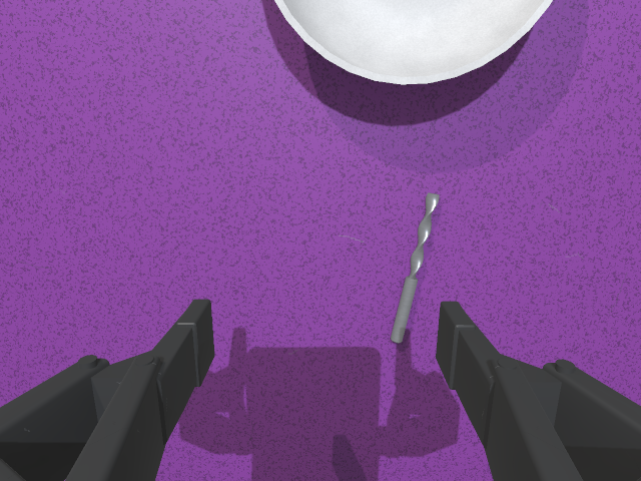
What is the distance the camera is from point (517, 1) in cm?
18.9

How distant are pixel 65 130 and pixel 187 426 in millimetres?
182

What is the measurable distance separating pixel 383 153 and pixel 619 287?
14.7cm

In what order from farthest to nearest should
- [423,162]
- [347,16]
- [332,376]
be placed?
[332,376], [423,162], [347,16]

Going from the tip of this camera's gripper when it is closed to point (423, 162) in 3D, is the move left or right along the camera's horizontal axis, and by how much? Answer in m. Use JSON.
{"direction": "right", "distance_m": 0.051}

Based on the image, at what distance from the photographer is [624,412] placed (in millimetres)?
97

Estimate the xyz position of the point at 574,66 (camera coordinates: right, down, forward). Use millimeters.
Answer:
(123, -84, 210)

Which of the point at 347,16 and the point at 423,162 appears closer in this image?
the point at 347,16

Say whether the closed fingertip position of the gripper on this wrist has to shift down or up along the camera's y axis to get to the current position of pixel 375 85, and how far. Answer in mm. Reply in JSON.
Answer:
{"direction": "up", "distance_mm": 109}

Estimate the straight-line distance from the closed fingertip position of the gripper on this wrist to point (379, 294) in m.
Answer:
0.086

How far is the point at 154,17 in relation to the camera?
8.34 inches

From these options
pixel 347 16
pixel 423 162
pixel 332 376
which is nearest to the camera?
pixel 347 16

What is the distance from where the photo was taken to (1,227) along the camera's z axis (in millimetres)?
240

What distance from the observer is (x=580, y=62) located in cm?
21.0

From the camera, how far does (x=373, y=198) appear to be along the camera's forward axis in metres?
0.229

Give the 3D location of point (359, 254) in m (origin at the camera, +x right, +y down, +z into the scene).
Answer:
(0.021, 0.007, 0.236)

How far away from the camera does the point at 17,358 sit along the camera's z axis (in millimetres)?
258

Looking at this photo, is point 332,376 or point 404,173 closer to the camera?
point 404,173

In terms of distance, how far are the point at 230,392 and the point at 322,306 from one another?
0.077m

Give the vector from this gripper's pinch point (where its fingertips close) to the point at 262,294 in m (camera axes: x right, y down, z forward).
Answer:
(-0.034, -0.003, 0.083)

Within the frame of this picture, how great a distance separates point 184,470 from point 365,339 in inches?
5.64

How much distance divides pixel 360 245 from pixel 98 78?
15.8cm

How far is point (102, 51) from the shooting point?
0.710 feet

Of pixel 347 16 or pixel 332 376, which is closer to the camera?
pixel 347 16

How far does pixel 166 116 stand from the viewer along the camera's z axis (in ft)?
0.730

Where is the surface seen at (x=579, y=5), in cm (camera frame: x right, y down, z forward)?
(12.1, -11.0, 20.4)

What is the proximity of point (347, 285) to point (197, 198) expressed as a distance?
9.3cm
